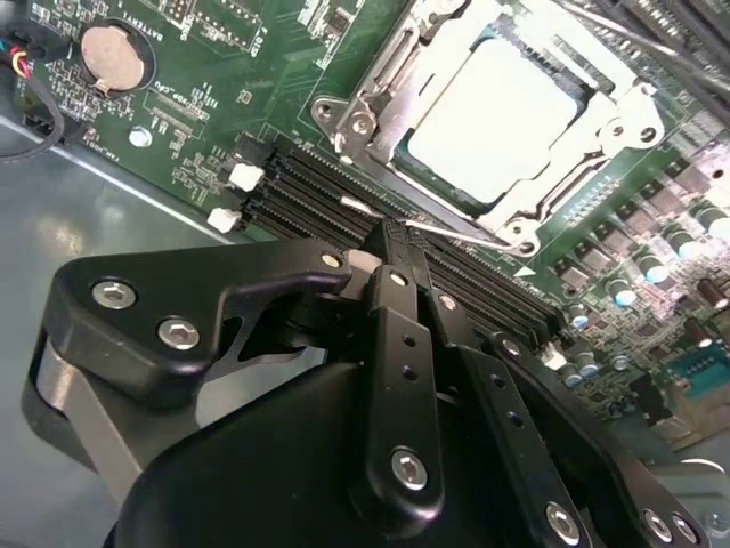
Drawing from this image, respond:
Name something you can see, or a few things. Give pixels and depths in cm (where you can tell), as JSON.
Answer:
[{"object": "cpu cover", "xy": [381, 97], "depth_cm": 14.6}, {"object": "thin wire locking lever", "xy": [456, 235]}]

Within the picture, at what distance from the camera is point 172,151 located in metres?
0.168

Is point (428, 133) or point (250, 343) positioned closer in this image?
point (250, 343)

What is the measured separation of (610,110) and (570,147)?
16 millimetres

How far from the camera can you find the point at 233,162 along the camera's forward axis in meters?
0.167

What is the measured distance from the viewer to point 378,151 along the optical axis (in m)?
0.155

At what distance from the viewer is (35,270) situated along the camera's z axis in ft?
0.648

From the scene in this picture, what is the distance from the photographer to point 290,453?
2.54 inches

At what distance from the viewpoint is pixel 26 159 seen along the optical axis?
0.144 m

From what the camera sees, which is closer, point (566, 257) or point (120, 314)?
point (120, 314)

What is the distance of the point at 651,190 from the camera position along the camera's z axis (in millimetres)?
159

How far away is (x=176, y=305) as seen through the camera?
74 millimetres

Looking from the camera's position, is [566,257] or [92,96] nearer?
[92,96]

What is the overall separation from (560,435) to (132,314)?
88 mm

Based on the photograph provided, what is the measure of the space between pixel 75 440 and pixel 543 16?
0.155 metres

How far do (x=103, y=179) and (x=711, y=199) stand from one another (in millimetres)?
223

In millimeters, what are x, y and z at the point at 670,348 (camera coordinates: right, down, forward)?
(142, 35, 207)

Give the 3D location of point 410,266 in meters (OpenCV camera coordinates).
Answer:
(0.014, -0.002, 0.134)
